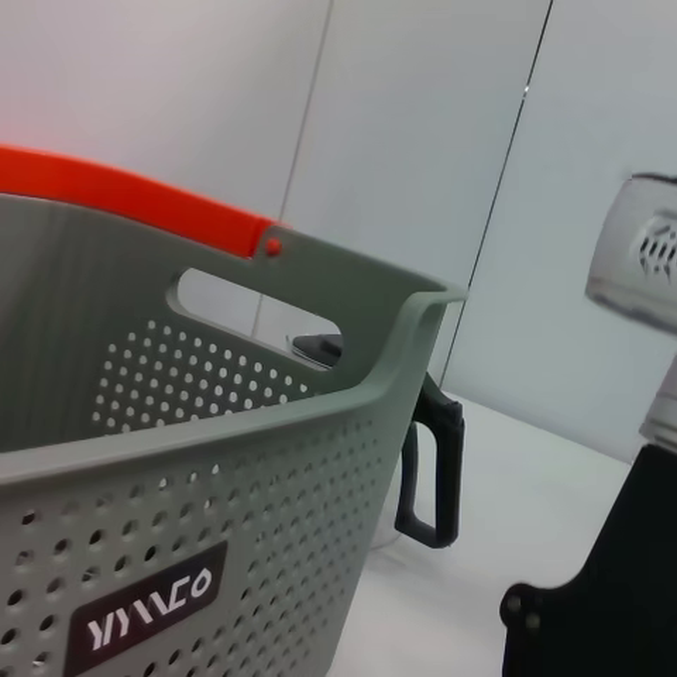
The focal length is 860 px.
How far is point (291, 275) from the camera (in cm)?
43.2
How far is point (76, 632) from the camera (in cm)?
21.9
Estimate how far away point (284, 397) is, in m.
0.436
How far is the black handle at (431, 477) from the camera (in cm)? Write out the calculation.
True size ~ 9.6 cm
Edge pixels: (425, 544), (439, 390)
Size in the image = sqrt((439 - 425)**2 + (544 - 390)**2) = 155 px
Depth = focal length * true size / size in the image = 860 * 9.6 / 155 = 53.3 cm
